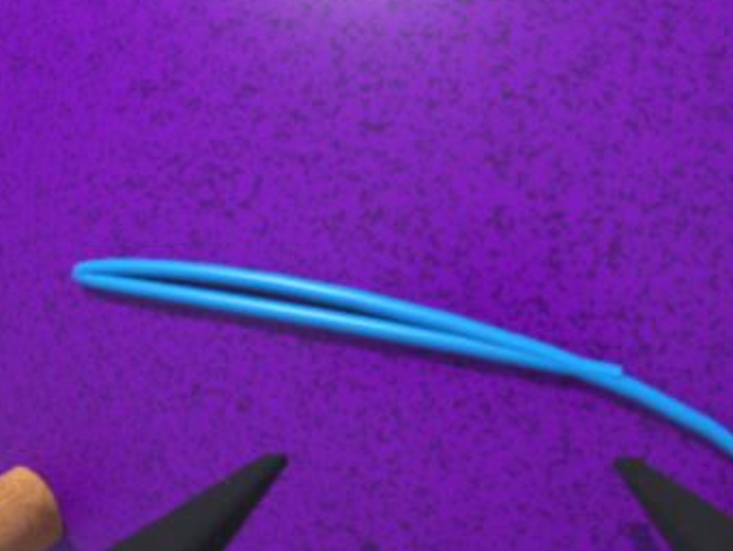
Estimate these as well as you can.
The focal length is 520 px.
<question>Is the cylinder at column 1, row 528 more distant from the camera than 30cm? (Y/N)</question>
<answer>N.</answer>
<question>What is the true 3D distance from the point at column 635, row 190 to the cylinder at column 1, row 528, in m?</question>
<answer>0.29m.</answer>
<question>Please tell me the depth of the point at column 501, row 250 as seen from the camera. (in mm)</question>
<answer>153mm.</answer>
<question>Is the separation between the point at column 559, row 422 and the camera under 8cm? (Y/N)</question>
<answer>N.</answer>
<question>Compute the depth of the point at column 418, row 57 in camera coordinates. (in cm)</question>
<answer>15cm.</answer>
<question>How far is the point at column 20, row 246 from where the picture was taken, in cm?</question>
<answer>20cm.</answer>
